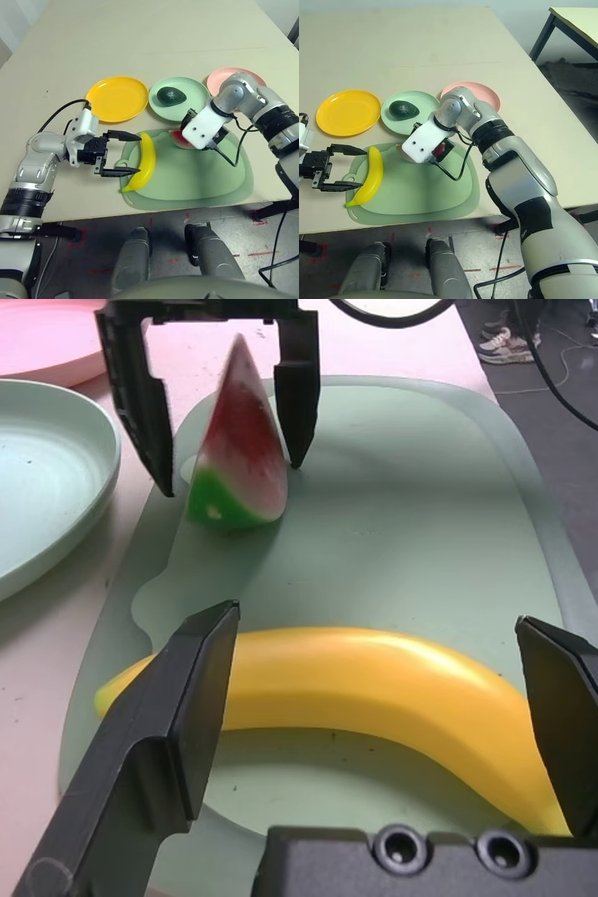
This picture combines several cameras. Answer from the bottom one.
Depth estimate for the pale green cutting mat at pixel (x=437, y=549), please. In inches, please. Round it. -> approximately 9 in
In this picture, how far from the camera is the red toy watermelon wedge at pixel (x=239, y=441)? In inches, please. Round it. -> approximately 9 in
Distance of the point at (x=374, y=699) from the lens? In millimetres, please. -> approximately 146 mm
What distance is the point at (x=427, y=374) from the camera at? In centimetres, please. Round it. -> approximately 37 cm
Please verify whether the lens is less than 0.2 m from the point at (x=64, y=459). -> no
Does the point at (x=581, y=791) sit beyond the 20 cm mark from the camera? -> no
